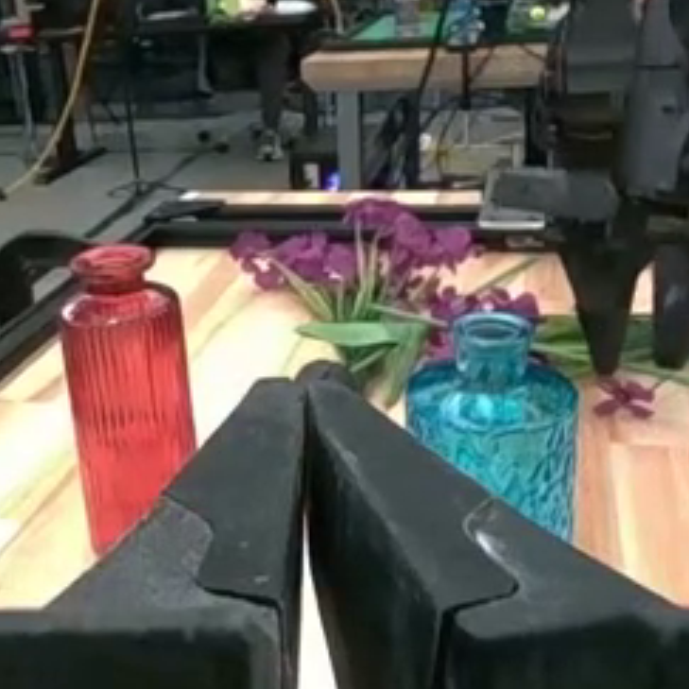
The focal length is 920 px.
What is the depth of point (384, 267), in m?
0.673
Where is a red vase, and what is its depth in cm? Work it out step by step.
Pixel: (120, 318)
Opposite edges: (72, 404), (187, 389)
Span in pixels = sqrt((187 - 72)^2 + (404 - 389)^2) = 116 px
Physical span: about 4.8 cm
Distance = focal length * physical span / span in pixels = 920 * 4.8 / 116 = 38.1 cm
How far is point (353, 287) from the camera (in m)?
0.646
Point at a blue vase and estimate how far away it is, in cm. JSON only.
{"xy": [491, 404], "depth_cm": 33.0}
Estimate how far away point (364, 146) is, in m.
2.166
